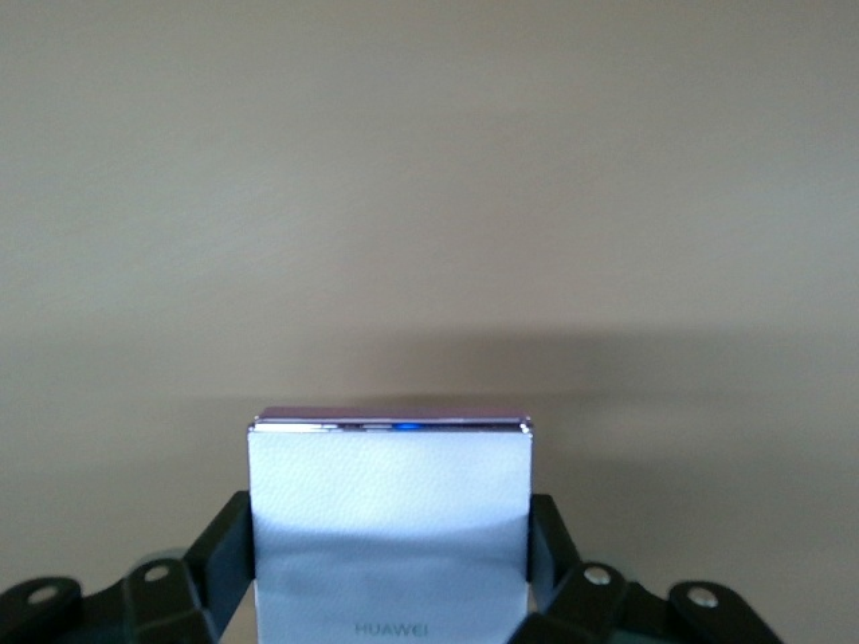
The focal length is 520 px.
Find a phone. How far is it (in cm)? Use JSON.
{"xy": [389, 513], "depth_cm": 13.7}
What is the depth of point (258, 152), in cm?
20.5
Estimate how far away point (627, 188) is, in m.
0.207
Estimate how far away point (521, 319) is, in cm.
21.0
